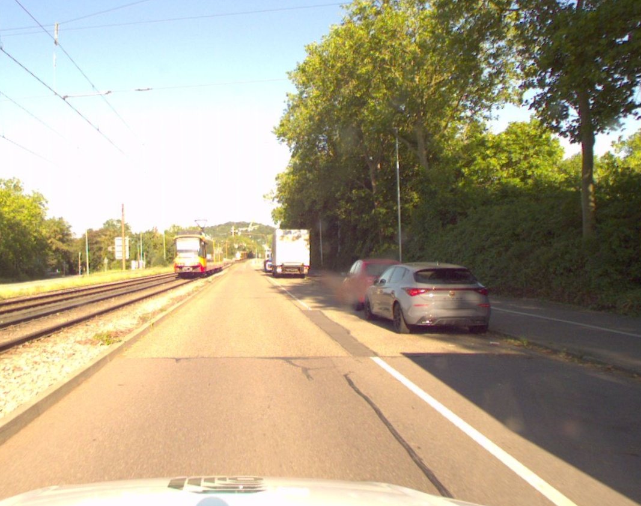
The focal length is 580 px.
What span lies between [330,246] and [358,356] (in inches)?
2194

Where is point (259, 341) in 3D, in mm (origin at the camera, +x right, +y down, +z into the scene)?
(-1182, 1612, 10688)

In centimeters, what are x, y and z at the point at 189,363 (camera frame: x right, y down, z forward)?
(-193, 159, 825)

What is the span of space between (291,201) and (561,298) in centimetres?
5815

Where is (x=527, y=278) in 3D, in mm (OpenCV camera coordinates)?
(5948, 759, 19068)

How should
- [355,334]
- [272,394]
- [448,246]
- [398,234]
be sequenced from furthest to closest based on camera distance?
[398,234], [448,246], [355,334], [272,394]

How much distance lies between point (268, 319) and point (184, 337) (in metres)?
4.02

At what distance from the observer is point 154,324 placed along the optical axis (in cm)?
1263

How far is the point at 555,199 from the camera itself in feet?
69.6

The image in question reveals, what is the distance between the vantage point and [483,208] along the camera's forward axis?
83.1 ft

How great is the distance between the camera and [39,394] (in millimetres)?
5528

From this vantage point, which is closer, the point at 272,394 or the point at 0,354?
the point at 272,394

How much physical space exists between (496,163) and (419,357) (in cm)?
2320

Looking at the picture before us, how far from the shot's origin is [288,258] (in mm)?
45505

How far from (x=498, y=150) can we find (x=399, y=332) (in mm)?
22754

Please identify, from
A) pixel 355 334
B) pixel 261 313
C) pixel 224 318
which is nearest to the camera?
pixel 355 334

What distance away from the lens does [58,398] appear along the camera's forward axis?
595 centimetres

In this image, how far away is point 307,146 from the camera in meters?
53.0

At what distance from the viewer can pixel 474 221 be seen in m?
25.1

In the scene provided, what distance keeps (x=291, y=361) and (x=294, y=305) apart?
34.8ft

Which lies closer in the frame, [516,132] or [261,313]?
[261,313]

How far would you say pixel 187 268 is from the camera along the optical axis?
4345 centimetres

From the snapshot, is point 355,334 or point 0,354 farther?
point 355,334
